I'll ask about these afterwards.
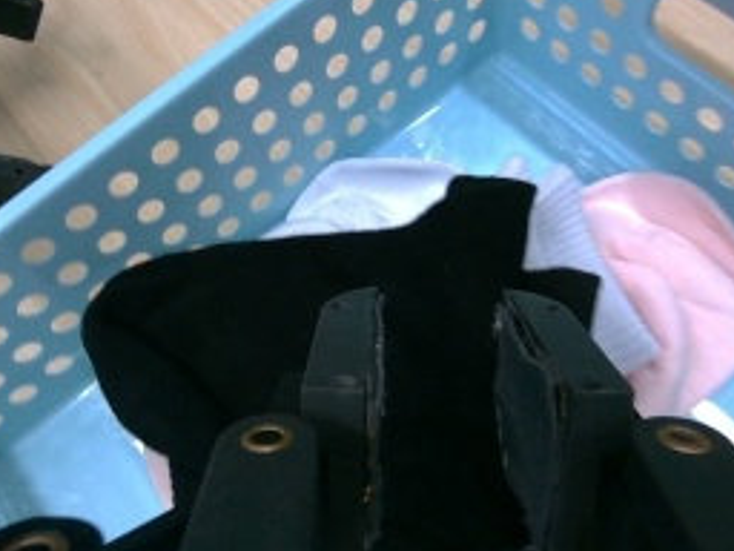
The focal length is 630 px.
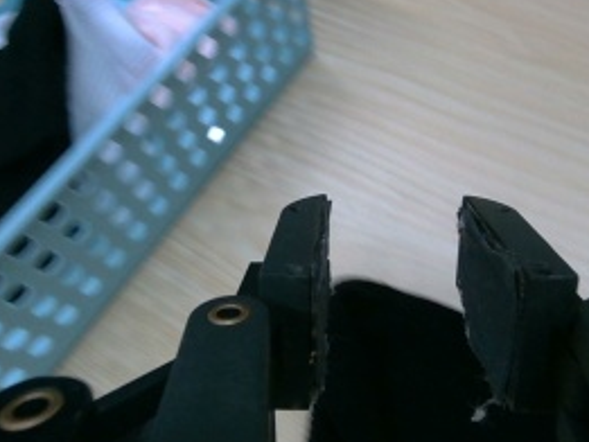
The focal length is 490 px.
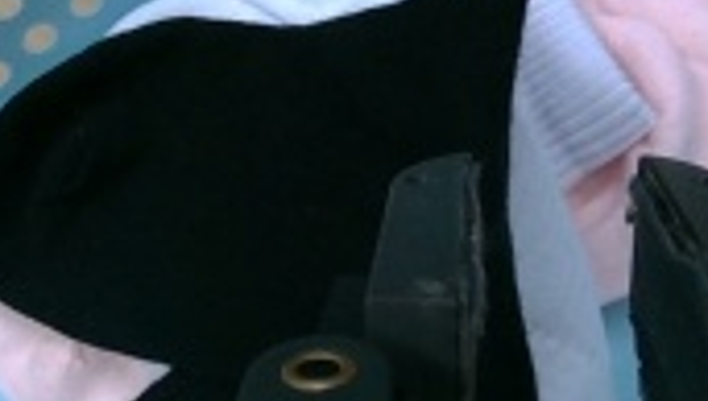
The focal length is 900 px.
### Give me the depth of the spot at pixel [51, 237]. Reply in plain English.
The depth of the spot at pixel [51, 237] is 22.1 cm.

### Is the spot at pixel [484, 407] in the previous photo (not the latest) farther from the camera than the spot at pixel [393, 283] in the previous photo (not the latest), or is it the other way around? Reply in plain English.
Checking the spot at pixel [484, 407] in the previous photo (not the latest) against the spot at pixel [393, 283] in the previous photo (not the latest), the farther from the camera turns out to be the spot at pixel [393, 283] in the previous photo (not the latest).

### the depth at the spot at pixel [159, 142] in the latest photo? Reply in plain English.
From the lens, the spot at pixel [159, 142] in the latest photo is about 22.4 cm away.

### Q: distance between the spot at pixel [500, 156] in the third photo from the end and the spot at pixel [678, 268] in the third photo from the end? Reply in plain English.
The Euclidean distance from the spot at pixel [500, 156] in the third photo from the end to the spot at pixel [678, 268] in the third photo from the end measures 7.9 cm.

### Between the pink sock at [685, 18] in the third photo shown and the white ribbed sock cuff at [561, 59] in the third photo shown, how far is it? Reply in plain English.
The distance of the white ribbed sock cuff at [561, 59] in the third photo shown from the pink sock at [685, 18] in the third photo shown is about 3.7 cm.

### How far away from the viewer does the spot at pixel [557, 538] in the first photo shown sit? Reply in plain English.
Along the camera's viewing axis, the spot at pixel [557, 538] in the first photo shown is 7.6 cm out.

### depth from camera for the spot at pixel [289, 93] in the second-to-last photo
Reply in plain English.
Measured from the camera, the spot at pixel [289, 93] in the second-to-last photo is 28.0 cm away.

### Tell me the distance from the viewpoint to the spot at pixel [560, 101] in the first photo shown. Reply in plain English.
The spot at pixel [560, 101] in the first photo shown appears at a camera distance of 24.1 cm.

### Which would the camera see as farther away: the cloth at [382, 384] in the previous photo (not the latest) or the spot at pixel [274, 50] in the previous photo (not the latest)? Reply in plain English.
Of the cloth at [382, 384] in the previous photo (not the latest) and the spot at pixel [274, 50] in the previous photo (not the latest), the camera is farther from the spot at pixel [274, 50] in the previous photo (not the latest).

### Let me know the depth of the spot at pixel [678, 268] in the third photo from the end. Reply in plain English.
Along the camera's viewing axis, the spot at pixel [678, 268] in the third photo from the end is 19.7 cm out.

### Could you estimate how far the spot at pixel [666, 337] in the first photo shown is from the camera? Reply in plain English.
The distance between the lens and the spot at pixel [666, 337] in the first photo shown is 18.5 cm.

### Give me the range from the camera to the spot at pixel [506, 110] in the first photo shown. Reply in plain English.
The spot at pixel [506, 110] in the first photo shown lies at roughly 24.7 cm from the camera.

